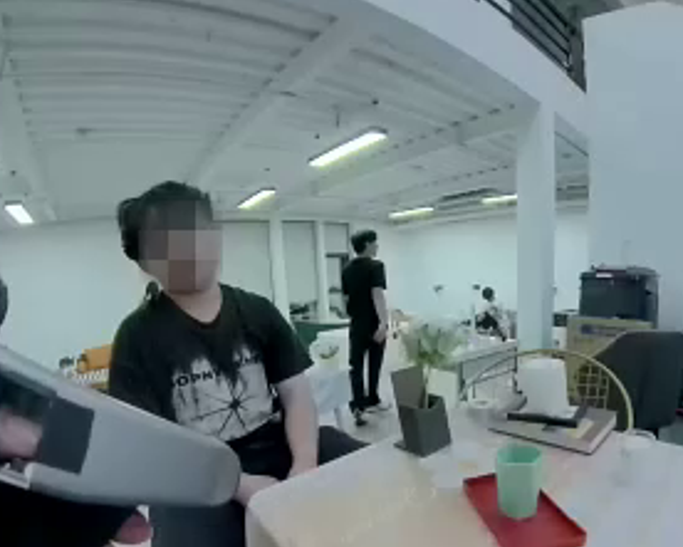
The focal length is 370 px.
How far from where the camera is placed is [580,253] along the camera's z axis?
13.052 ft

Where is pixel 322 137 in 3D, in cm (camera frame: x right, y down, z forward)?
(-22.3, -136.8, 397.7)

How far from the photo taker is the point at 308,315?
5639mm

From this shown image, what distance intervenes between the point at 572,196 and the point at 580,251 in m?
0.861

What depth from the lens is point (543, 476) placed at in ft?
1.528

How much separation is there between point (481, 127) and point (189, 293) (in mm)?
3356

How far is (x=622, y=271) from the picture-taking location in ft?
7.003

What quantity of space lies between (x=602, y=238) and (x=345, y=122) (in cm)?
258.6

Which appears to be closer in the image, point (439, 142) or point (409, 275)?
point (439, 142)

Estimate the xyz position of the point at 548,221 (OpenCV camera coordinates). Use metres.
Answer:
(1.498, -0.462, 2.566)

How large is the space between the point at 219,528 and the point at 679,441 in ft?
7.680

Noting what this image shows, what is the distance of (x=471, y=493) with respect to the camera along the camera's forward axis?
446 mm

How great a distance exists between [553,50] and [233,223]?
4.425 meters

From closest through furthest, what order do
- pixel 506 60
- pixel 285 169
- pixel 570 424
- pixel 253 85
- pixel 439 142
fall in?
pixel 570 424 < pixel 506 60 < pixel 253 85 < pixel 439 142 < pixel 285 169

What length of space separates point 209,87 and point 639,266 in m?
3.602

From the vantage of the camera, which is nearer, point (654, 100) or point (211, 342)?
point (211, 342)

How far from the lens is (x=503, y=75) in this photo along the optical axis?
7.750 ft

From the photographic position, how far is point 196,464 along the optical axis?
0.115 m

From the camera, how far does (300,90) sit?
2.727 metres

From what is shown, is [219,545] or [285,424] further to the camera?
[285,424]

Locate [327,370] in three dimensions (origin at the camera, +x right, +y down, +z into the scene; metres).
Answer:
(-0.094, 0.551, 2.188)

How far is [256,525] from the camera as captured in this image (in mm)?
497

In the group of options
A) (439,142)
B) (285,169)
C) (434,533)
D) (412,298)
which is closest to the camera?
(434,533)
